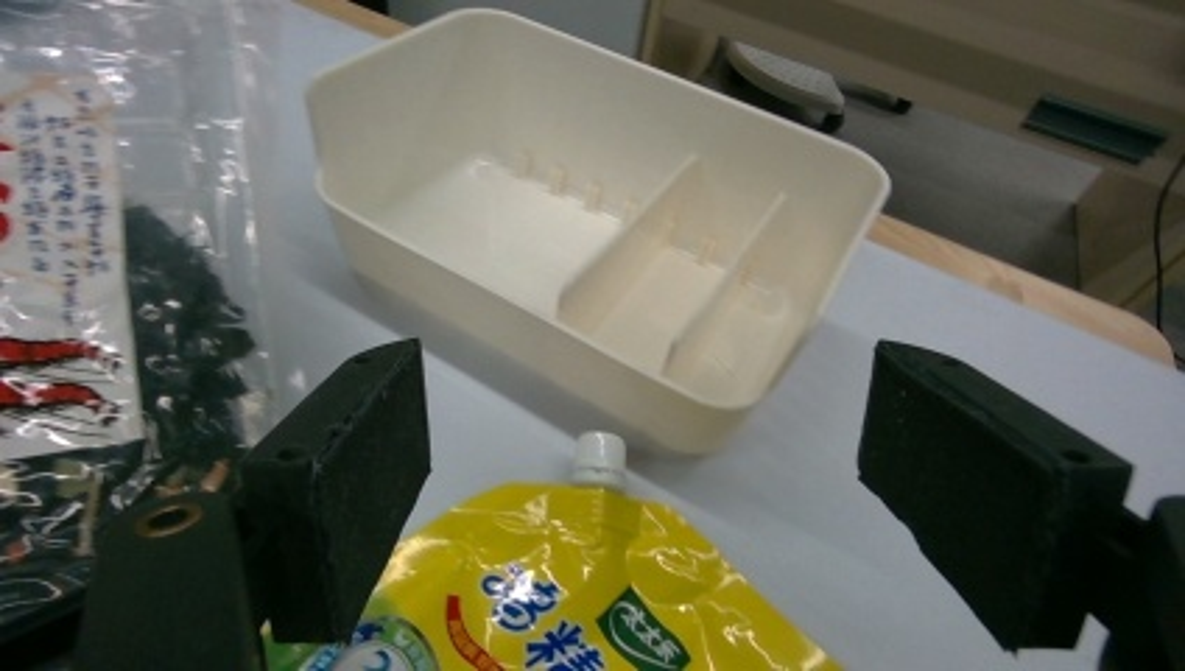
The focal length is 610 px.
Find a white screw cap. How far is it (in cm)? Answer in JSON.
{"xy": [599, 468], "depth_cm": 22.6}
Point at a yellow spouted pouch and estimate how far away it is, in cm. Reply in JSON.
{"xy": [560, 577], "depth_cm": 20.9}
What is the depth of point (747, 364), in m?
0.297
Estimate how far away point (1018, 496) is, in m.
0.068
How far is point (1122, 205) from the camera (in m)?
1.365
